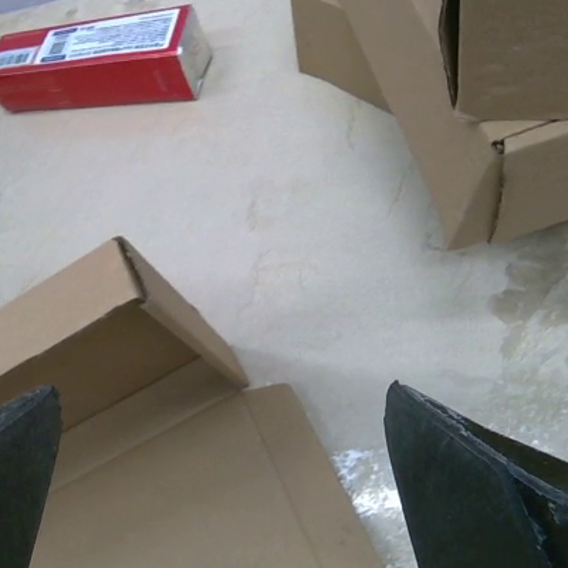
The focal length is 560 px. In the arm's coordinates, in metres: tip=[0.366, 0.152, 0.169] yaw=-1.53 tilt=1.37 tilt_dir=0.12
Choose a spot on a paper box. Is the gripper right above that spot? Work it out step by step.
Paper box: at (541, 50)
Spot straight below the gripper: (328, 497)
Gap right in the picture: about 0.099 m
Gap up in the picture: about 0.091 m
Picture right, in the arm's axes = (cos(yaw), sin(yaw)) = (cos(-1.53), sin(-1.53)) = (0.041, -0.999)
Picture up, in the arm's axes = (-sin(yaw), cos(yaw)) = (0.999, 0.041)
Move = gap right * picture right + gap up * picture up = 0.099 * (0.041, -0.999) + 0.091 * (0.999, 0.041) = (0.095, -0.095) m
Target = tip + move = (0.366, 0.152) + (0.095, -0.095) = (0.461, 0.057) m
Length of the move = sqrt(0.095^2 + (-0.095)^2) = 0.134 m
Lined up (within 0.02 m)? 0.134 >= 0.02, so no
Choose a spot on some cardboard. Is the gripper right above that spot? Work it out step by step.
Cardboard: at (203, 534)
Spot straight below the gripper: (328, 497)
Gap right in the picture: about -0.067 m
Gap up in the picture: about -0.014 m
Picture right, in the arm's axes = (cos(yaw), sin(yaw)) = (cos(-1.53), sin(-1.53)) = (0.041, -0.999)
Picture up, in the arm's axes = (-sin(yaw), cos(yaw)) = (0.999, 0.041)
Move = gap right * picture right + gap up * picture up = -0.067 * (0.041, -0.999) + (-0.014) * (0.999, 0.041) = (-0.017, 0.066) m
Target = tip + move = (0.366, 0.152) + (-0.017, 0.066) = (0.349, 0.218) m
Length of the move = sqrt((-0.017)^2 + 0.066^2) = 0.068 m
Lined up (within 0.02 m)? 0.068 >= 0.02, so no
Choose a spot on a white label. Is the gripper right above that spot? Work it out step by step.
White label: at (149, 30)
Spot straight below the gripper: (328, 497)
Gap right in the picture: about -0.090 m
Gap up in the picture: about 0.318 m
Picture right, in the arm's axes = (cos(yaw), sin(yaw)) = (cos(-1.53), sin(-1.53)) = (0.041, -0.999)
Picture up, in the arm's axes = (-sin(yaw), cos(yaw)) = (0.999, 0.041)
Move = gap right * picture right + gap up * picture up = -0.090 * (0.041, -0.999) + 0.318 * (0.999, 0.041) = (0.314, 0.103) m
Target = tip + move = (0.366, 0.152) + (0.314, 0.103) = (0.680, 0.255) m
Length of the move = sqrt(0.314^2 + 0.103^2) = 0.330 m
Lined up (within 0.02 m)? 0.330 >= 0.02, so no
